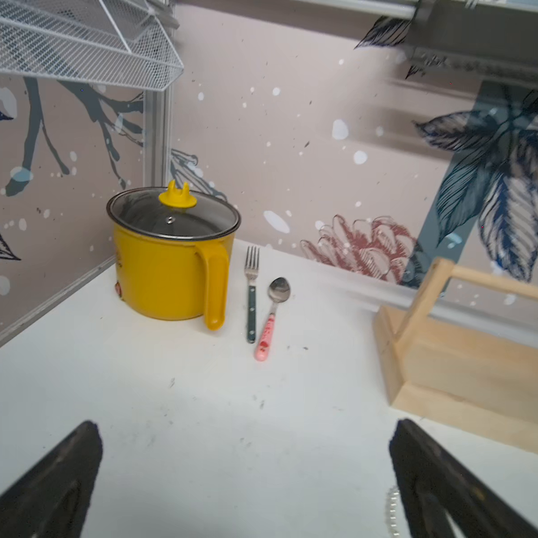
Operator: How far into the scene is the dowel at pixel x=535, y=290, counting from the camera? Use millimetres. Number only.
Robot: 323
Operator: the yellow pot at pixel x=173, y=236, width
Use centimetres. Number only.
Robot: 14.0
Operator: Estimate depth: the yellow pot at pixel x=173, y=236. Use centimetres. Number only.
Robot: 33.2
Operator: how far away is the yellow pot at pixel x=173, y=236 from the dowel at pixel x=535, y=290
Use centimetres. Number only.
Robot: 39.3
